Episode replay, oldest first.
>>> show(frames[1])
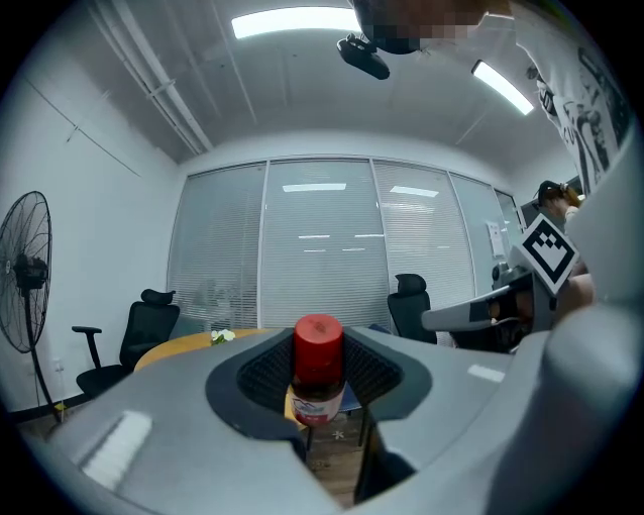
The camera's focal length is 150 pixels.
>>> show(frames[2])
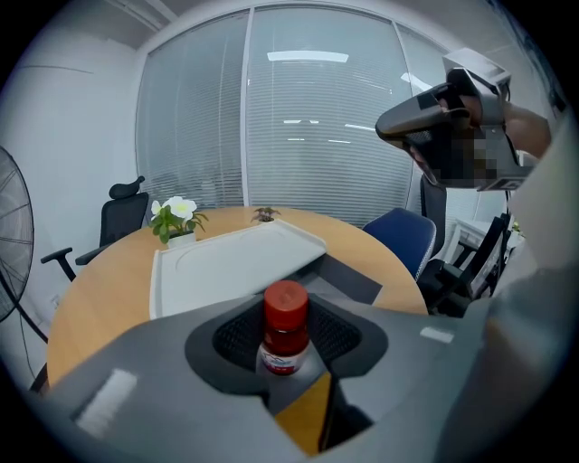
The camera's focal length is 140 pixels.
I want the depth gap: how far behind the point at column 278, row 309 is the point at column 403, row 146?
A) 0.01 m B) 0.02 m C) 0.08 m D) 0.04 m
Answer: D) 0.04 m
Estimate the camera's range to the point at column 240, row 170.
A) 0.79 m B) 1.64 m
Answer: A) 0.79 m
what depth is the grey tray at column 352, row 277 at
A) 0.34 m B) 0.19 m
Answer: B) 0.19 m
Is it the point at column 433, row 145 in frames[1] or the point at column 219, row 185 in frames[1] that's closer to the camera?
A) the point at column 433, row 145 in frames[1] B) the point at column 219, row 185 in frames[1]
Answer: B) the point at column 219, row 185 in frames[1]
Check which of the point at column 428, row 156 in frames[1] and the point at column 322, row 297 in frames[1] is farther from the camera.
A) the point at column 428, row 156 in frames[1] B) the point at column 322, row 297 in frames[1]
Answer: A) the point at column 428, row 156 in frames[1]
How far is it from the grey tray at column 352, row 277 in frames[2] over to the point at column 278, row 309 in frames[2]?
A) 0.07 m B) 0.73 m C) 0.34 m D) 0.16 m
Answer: D) 0.16 m
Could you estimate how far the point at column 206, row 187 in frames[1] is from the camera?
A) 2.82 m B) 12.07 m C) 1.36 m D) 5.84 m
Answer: C) 1.36 m
